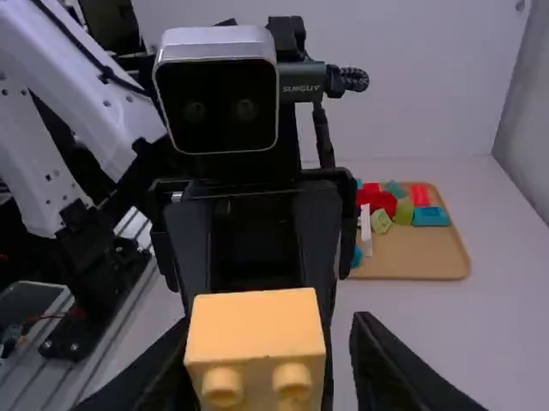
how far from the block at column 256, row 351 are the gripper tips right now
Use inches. 0.8 in.
